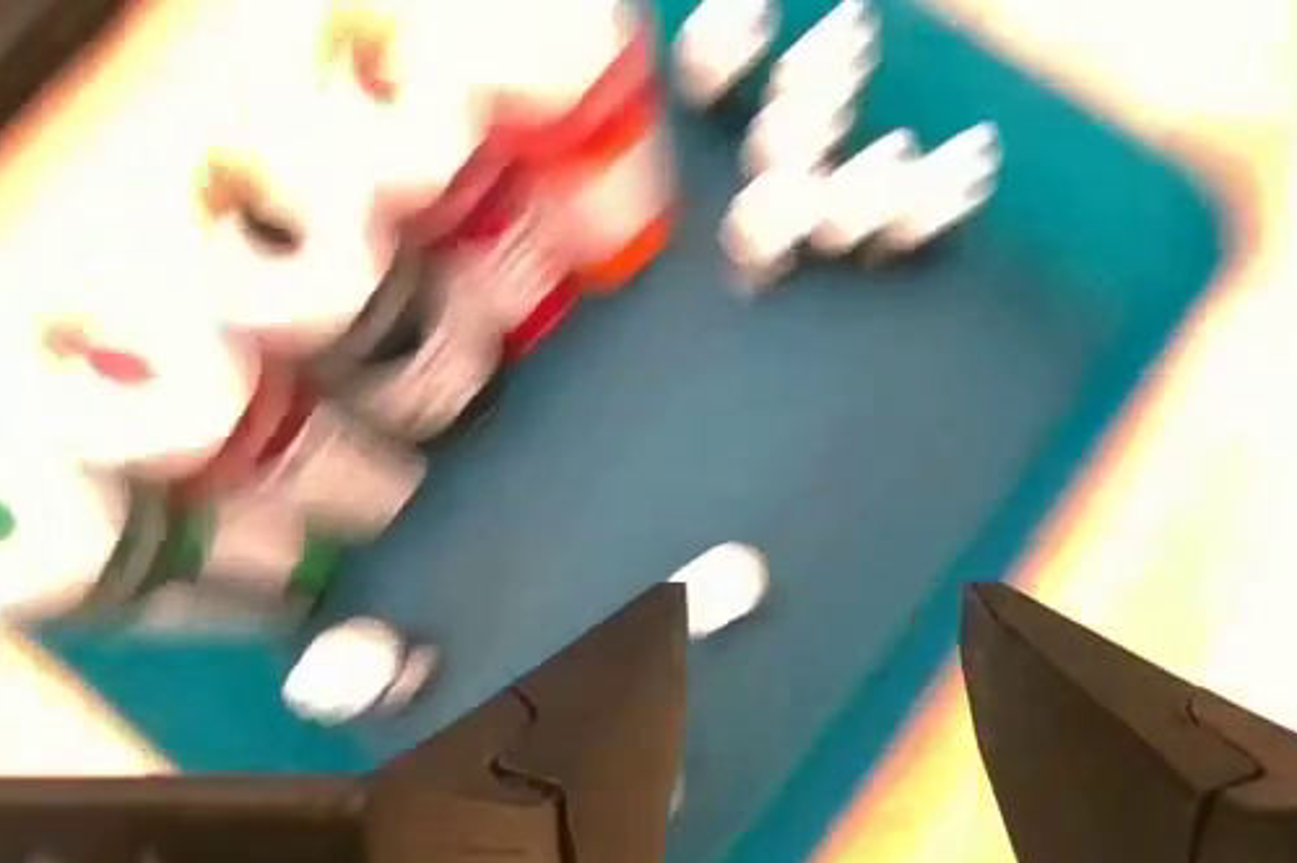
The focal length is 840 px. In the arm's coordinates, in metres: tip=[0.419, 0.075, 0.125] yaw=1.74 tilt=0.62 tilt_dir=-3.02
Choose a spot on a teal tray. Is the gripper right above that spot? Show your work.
Teal tray: at (848, 425)
Spot straight below the gripper: (779, 669)
Gap right in the picture ≈ 0.021 m
Gap up in the picture ≈ 0.069 m
Picture right, in the arm's axes = (cos(yaw), sin(yaw)) = (cos(1.74), sin(1.74)) = (-0.168, 0.986)
Picture up, in the arm's axes = (-sin(yaw), cos(yaw)) = (-0.986, -0.168)
Move = gap right × picture right + gap up × picture up = 0.021 × (-0.168, 0.986) + 0.069 × (-0.986, -0.168) = (-0.072, 0.009) m
Goal = tip + move = (0.419, 0.075) + (-0.072, 0.009) = (0.347, 0.084) m
Distance to move = √((-0.072)² + 0.009²) = 0.073 m
Lined up (within 0.02 m)? 0.073 ≥ 0.02, so no
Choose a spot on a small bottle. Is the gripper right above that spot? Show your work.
Small bottle: at (219, 427)
Spot straight below the gripper: (779, 669)
Gap right in the picture ≈ -0.109 m
Gap up in the picture ≈ 0.040 m
Picture right, in the arm's axes = (cos(yaw), sin(yaw)) = (cos(1.74), sin(1.74)) = (-0.168, 0.986)
Picture up, in the arm's axes = (-sin(yaw), cos(yaw)) = (-0.986, -0.168)
Move = gap right × picture right + gap up × picture up = -0.109 × (-0.168, 0.986) + 0.040 × (-0.986, -0.168) = (-0.021, -0.114) m
Goal = tip + move = (0.419, 0.075) + (-0.021, -0.114) = (0.398, -0.039) m
Distance to move = √((-0.021)² + (-0.114)²) = 0.116 m
Lined up (within 0.02 m)? 0.116 ≥ 0.02, so no
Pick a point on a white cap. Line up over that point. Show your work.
White cap: at (861, 193)
Spot straight below the gripper: (779, 669)
Gap right in the picture ≈ 0.023 m
Gap up in the picture ≈ 0.129 m
Picture right, in the arm's axes = (cos(yaw), sin(yaw)) = (cos(1.74), sin(1.74)) = (-0.168, 0.986)
Picture up, in the arm's axes = (-sin(yaw), cos(yaw)) = (-0.986, -0.168)
Move = gap right × picture right + gap up × picture up = 0.023 × (-0.168, 0.986) + 0.129 × (-0.986, -0.168) = (-0.131, 0.001) m
Goal = tip + move = (0.419, 0.075) + (-0.131, 0.001) = (0.288, 0.076) m
Distance to move = √((-0.131)² + 0.001²) = 0.131 m
Lined up before the move (within 0.02 m)? 0.131 ≥ 0.02, so no
